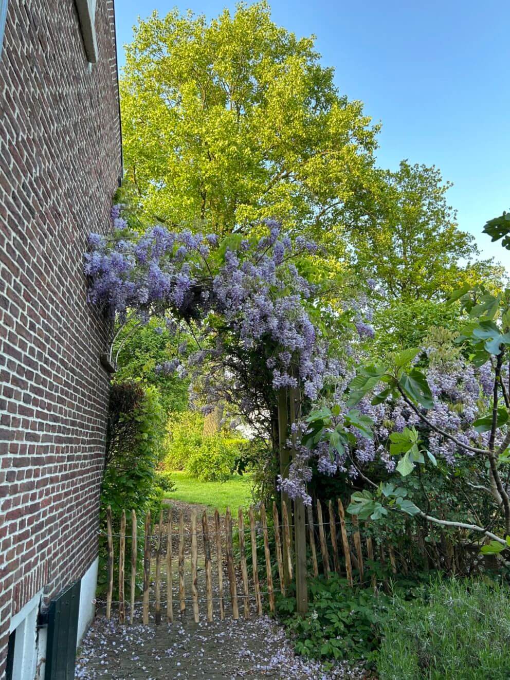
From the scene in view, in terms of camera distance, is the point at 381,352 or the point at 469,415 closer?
the point at 469,415

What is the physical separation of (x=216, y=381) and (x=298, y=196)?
31.6 ft

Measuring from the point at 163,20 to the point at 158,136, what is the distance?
169 inches

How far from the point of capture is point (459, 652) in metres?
2.58

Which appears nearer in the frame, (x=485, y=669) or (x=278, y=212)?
(x=485, y=669)

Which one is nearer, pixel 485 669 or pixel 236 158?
pixel 485 669

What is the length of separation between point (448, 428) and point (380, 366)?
3.20 m

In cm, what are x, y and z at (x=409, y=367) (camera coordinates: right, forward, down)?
(152, 471, 27)

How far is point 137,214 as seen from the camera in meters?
5.63

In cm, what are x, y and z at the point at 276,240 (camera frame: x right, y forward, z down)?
(22, 496, -103)

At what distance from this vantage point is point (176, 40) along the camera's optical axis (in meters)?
15.1

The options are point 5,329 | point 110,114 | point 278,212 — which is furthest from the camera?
point 278,212

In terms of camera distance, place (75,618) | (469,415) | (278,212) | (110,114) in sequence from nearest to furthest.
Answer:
(75,618) → (469,415) → (110,114) → (278,212)

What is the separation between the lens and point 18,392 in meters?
2.26

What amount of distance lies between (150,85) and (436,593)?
51.8ft

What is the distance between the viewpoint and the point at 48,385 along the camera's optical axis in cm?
282

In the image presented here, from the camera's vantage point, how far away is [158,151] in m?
14.0

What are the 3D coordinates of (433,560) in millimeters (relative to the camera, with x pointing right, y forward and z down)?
(1652, 4430, 2039)

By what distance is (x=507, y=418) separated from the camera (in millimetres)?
1432

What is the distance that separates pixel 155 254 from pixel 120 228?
509mm

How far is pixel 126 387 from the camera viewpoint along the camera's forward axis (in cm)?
602

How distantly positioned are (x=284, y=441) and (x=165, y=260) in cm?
218

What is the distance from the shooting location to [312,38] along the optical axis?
15461 millimetres
